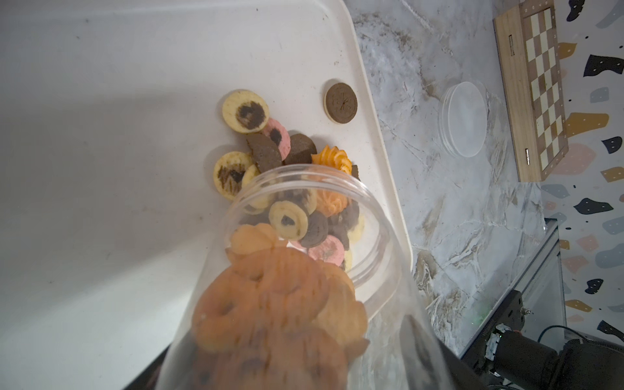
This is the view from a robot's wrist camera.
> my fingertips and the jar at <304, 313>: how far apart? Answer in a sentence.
The jar at <304, 313> is 4.4 cm away.
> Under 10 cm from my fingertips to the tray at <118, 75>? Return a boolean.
false
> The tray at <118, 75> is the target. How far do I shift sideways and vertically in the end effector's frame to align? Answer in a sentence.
Move the gripper 10.5 cm left and 9.3 cm up.
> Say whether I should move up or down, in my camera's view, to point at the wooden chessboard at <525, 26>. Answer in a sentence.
The gripper should go up.
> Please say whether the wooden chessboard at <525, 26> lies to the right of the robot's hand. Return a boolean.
true
